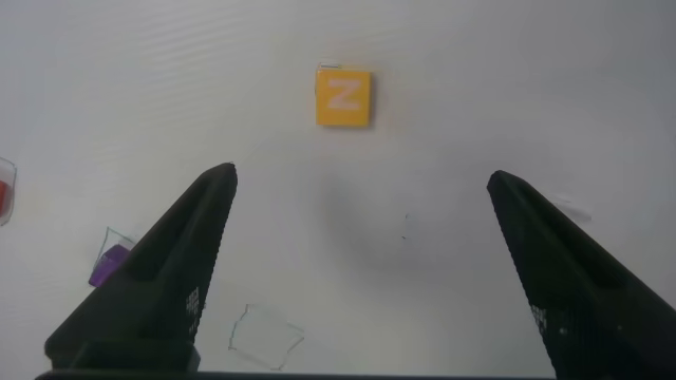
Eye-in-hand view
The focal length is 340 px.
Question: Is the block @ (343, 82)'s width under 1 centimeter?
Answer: No.

